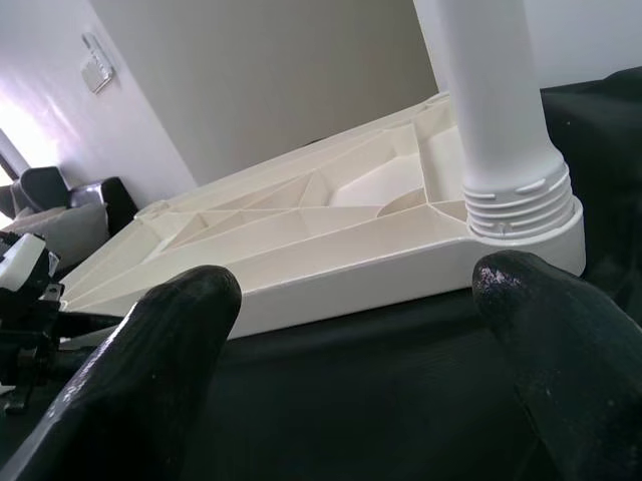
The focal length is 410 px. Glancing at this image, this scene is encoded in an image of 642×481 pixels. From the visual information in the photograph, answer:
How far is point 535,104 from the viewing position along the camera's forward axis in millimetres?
168

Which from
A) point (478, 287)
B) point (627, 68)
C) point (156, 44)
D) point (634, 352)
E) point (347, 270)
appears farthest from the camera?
point (156, 44)

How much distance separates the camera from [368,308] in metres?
0.23

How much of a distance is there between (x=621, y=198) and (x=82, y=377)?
26.3 cm

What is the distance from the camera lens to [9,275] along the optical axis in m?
0.26

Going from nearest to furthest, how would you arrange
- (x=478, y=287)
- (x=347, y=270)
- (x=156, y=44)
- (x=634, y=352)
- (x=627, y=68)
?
(x=634, y=352) < (x=478, y=287) < (x=347, y=270) < (x=627, y=68) < (x=156, y=44)

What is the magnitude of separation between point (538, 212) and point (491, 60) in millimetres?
69

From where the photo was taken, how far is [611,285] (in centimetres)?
17.4

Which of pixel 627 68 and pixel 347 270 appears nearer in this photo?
pixel 347 270

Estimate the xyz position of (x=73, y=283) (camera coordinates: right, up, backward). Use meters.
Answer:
(-0.234, -0.048, -0.380)

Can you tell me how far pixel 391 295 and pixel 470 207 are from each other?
0.204ft

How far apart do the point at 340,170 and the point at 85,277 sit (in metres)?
0.28

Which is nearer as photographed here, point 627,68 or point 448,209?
point 448,209

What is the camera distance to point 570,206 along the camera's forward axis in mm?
181

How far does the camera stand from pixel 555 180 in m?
0.18

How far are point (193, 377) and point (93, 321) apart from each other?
25.4cm

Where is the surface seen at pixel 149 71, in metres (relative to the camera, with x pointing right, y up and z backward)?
(-0.388, 0.365, -0.914)

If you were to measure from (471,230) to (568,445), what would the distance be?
0.15 m

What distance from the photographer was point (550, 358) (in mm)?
71

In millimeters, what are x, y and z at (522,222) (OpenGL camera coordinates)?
(90, 4, -182)

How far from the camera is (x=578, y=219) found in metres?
0.18

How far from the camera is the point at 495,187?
0.18 meters

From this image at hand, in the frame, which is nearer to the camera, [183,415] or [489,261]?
[183,415]
